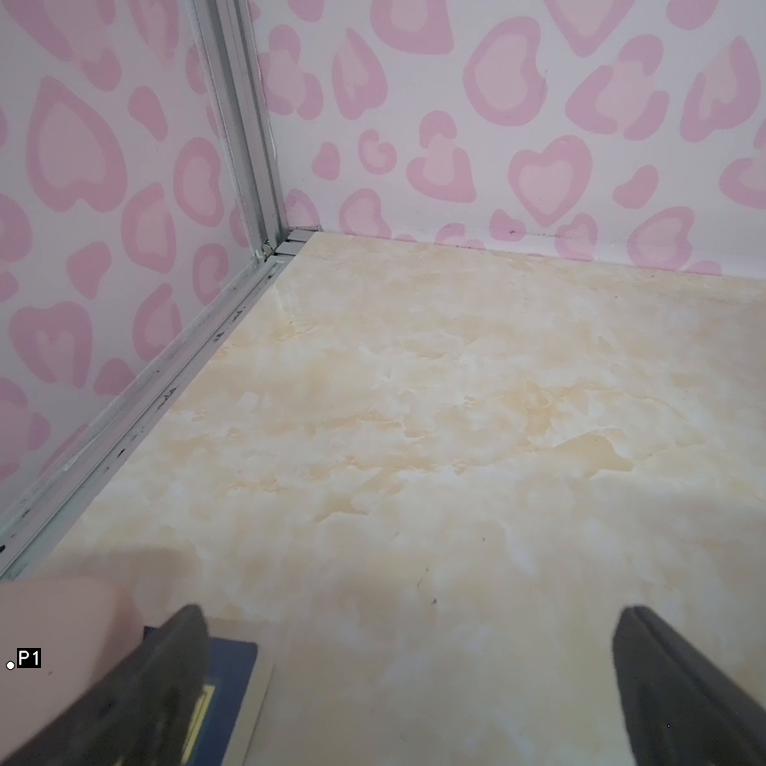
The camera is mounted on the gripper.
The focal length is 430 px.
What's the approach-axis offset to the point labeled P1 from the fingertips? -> 1.0 inches
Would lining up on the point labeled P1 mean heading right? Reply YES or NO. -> NO
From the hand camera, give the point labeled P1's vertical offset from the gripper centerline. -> 2.0 inches down
